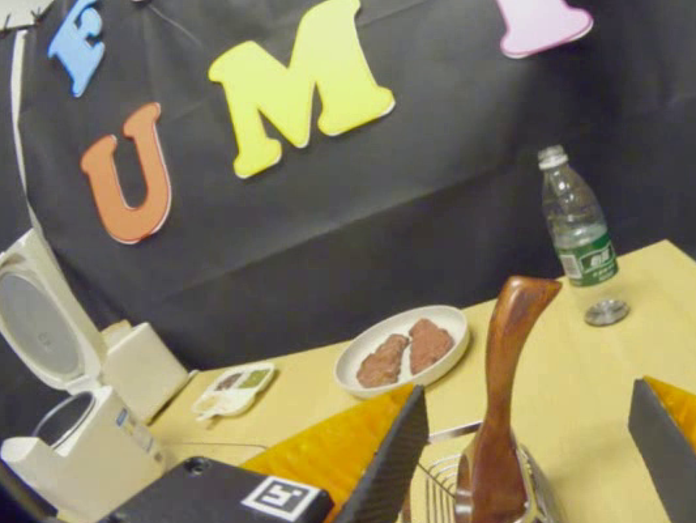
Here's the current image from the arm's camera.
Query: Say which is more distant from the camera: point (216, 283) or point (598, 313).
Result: point (216, 283)
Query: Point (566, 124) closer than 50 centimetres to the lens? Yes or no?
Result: no
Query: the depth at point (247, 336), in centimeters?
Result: 92.5 centimetres
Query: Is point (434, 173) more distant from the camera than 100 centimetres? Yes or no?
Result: no
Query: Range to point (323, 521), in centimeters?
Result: 8.0 centimetres
